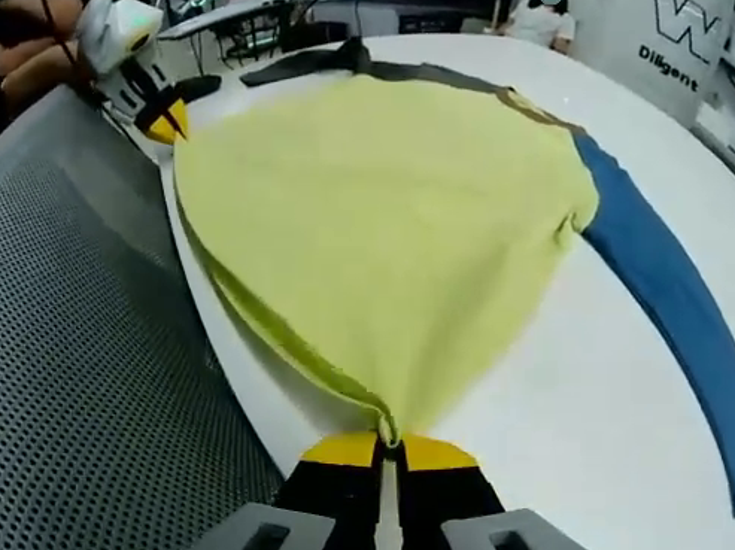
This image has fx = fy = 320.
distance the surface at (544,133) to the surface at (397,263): 26.2 centimetres
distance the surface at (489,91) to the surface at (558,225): 27.8 centimetres
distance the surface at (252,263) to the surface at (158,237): 10.1 centimetres
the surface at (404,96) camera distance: 32.8 centimetres
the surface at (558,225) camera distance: 19.3 centimetres
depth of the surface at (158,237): 20.7 centimetres
